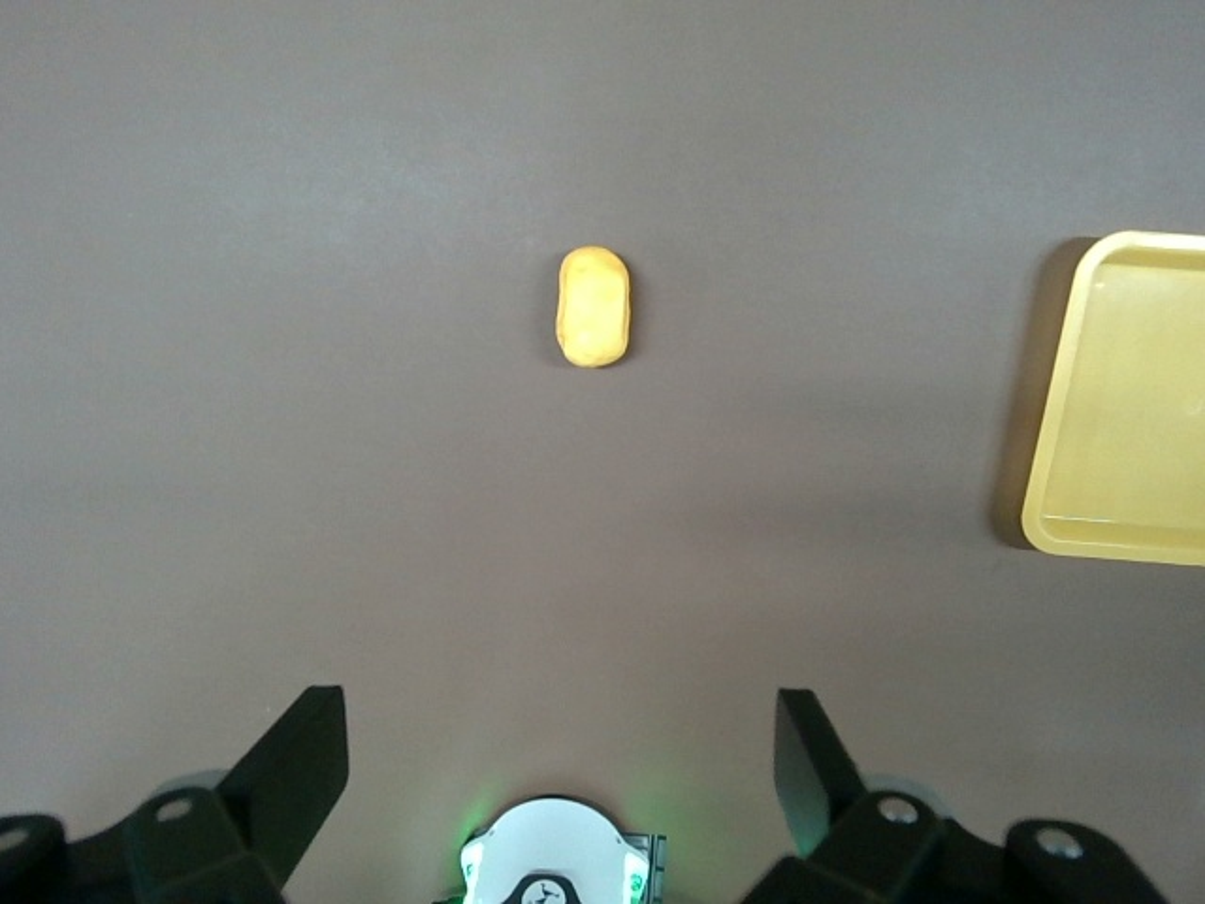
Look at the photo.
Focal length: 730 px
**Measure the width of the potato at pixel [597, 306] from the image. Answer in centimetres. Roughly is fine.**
6 centimetres wide.

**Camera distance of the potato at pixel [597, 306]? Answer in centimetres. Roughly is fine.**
Its depth is about 56 centimetres.

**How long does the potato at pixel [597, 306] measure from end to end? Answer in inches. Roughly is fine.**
I'd say 4 inches.

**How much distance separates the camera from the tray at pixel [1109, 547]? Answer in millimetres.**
Looks like 606 millimetres.

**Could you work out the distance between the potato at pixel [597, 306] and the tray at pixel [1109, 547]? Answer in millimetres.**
It's about 471 millimetres.

